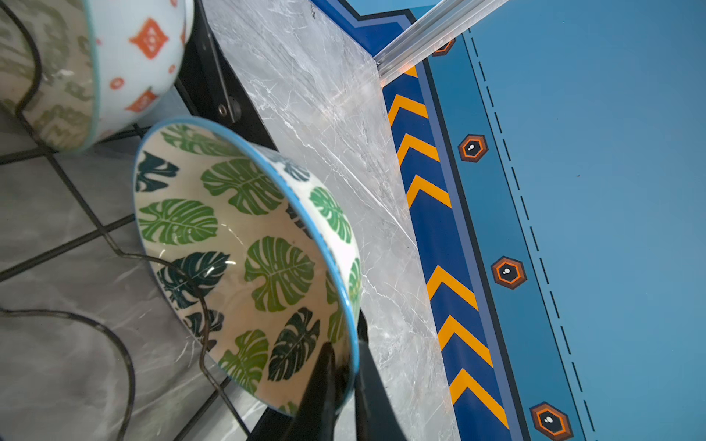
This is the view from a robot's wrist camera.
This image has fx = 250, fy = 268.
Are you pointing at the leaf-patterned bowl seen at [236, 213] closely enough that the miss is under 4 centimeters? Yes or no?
No
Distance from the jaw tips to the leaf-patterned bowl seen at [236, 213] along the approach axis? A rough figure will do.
5 centimeters
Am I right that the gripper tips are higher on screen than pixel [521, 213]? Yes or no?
No
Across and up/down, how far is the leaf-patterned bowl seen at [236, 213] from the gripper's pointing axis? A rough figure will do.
Left 6 centimeters, up 3 centimeters
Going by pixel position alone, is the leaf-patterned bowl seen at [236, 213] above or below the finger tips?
Above
